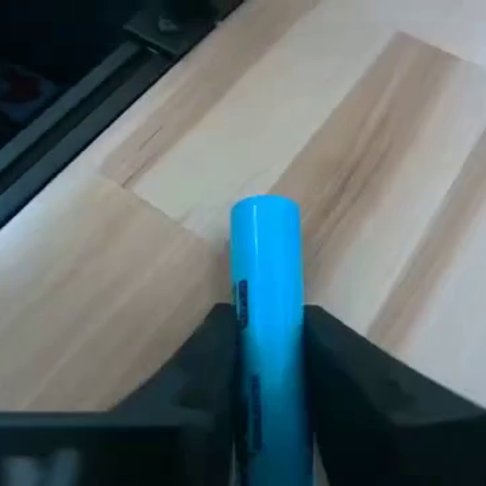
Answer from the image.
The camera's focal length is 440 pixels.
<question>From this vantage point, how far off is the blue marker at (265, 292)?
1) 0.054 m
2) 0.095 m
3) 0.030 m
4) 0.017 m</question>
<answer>2</answer>
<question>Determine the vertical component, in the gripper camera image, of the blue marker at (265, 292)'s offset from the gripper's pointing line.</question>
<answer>0.013 m up</answer>
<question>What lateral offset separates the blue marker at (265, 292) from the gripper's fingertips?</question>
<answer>0.003 m left</answer>
